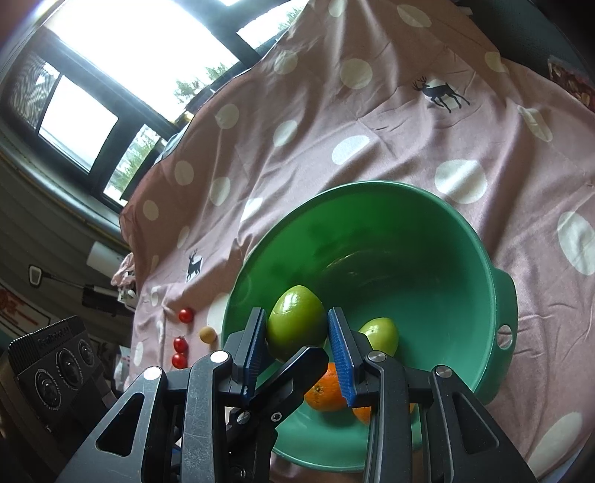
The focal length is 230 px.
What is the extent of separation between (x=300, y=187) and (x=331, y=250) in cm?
15.8

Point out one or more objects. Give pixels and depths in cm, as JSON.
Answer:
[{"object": "bowl", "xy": [427, 260], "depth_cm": 16.6}]

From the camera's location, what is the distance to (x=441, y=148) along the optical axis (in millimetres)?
219

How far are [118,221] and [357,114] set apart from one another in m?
1.48

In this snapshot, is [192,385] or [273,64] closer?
[192,385]

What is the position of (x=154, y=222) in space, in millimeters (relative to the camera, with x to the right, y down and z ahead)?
(-454, -103, 626)

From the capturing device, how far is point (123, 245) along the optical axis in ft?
3.54

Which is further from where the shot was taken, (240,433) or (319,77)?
(319,77)

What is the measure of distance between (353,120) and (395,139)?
0.11 metres

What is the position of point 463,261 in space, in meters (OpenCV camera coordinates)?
(0.104, 0.004, 0.116)

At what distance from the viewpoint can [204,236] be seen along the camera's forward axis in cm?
49.2

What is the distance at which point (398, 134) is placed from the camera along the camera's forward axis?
0.904 ft

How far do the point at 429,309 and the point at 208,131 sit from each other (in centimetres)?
58.5

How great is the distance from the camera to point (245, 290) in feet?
0.69

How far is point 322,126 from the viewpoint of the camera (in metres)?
0.38

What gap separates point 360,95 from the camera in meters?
0.33

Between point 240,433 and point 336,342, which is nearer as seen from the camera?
point 240,433

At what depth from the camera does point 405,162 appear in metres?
0.24
